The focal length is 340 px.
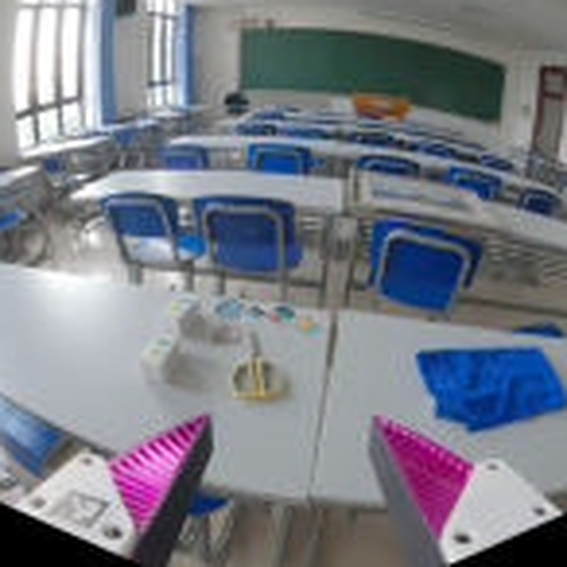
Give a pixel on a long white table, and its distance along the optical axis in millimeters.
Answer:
(95, 355), 561 millimeters

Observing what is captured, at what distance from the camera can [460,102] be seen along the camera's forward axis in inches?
209.94

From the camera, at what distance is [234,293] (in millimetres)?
2007

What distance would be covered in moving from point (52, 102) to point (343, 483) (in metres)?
4.963

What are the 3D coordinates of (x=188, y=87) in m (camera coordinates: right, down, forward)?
(-2.013, -4.091, 6.041)

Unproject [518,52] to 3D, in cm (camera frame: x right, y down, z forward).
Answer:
(474.6, -481.5, 432.5)

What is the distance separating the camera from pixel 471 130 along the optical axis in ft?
18.368

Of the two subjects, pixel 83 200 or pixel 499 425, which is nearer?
pixel 499 425

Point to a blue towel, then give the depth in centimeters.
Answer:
(491, 378), 50.2 centimeters

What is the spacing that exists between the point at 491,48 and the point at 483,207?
20.886 feet

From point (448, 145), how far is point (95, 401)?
123.69 inches

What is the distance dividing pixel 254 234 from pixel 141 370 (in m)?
0.816

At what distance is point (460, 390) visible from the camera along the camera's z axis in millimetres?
480

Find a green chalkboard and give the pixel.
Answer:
[366, 64]

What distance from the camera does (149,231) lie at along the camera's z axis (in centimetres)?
132.4

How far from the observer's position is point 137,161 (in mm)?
3906

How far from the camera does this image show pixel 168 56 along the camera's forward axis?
5.416 meters

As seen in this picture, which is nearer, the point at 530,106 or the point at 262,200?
the point at 262,200

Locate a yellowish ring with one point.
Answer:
(262, 374)

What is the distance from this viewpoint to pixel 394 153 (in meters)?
2.117

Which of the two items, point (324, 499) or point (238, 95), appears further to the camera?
point (238, 95)
